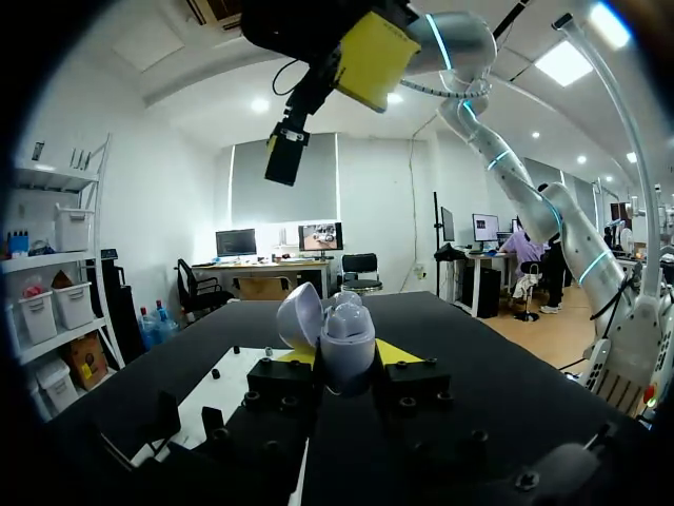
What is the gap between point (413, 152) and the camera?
282.6 centimetres

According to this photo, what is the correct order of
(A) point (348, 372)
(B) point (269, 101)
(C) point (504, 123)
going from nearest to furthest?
(A) point (348, 372) < (B) point (269, 101) < (C) point (504, 123)

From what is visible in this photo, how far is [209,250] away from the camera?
2634 millimetres

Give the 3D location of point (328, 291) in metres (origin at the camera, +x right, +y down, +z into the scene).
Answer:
(-0.207, 0.364, 2.347)

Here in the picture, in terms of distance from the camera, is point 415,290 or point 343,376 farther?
point 415,290

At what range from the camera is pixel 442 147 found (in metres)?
2.64

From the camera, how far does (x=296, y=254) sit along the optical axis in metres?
2.77

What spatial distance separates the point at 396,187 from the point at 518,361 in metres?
2.87

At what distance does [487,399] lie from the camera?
177 mm

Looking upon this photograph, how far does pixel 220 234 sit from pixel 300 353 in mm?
2965

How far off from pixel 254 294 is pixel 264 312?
43.49 inches

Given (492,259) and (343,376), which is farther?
(492,259)

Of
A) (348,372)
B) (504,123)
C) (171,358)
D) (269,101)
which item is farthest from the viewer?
(504,123)

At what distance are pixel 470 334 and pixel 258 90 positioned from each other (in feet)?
8.28

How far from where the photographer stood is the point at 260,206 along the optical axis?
9.210ft

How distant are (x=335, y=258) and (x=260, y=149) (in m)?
1.92

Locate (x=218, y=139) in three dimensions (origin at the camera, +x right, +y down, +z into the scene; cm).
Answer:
(-182.2, -166.3, 242.7)

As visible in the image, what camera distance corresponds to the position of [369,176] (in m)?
2.83

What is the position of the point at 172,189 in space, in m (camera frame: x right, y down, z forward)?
(-1.993, -0.775, 1.853)

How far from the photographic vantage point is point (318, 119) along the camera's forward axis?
7.847ft

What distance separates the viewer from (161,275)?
1.70m

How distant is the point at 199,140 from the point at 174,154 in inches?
24.04

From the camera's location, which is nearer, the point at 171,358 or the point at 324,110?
the point at 171,358
